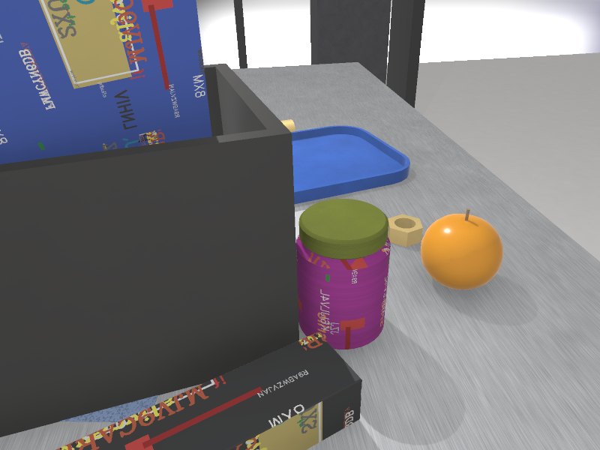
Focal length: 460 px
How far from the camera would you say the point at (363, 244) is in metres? 0.295
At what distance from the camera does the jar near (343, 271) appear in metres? 0.300
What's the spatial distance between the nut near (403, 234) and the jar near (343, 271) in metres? 0.171
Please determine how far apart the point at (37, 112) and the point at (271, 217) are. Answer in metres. 0.128
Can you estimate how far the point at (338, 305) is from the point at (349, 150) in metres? 0.398
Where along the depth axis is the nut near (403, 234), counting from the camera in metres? 0.454
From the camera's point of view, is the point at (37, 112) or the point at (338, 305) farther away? point at (338, 305)
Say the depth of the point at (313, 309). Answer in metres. 0.327
